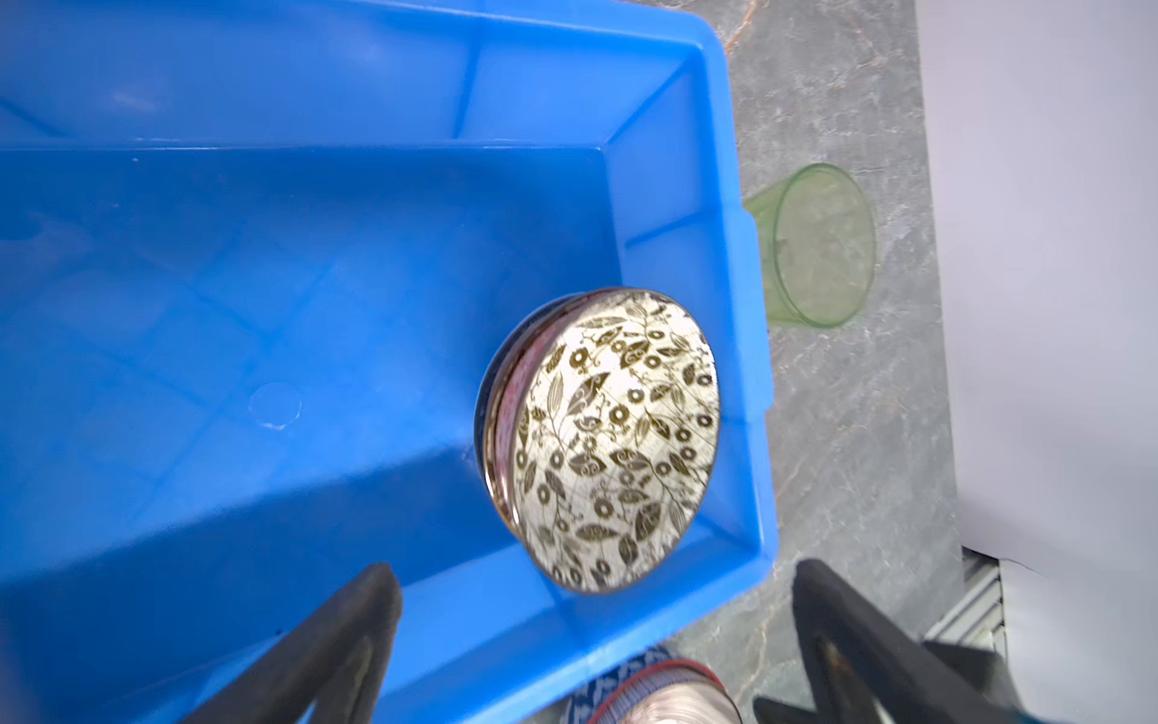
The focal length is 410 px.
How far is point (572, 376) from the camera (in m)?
0.208
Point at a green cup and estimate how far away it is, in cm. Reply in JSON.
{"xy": [814, 217], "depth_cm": 21.6}
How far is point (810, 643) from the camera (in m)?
0.087
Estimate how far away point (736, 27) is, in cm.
30.6
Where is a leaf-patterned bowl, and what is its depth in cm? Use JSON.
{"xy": [597, 413], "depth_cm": 22.3}
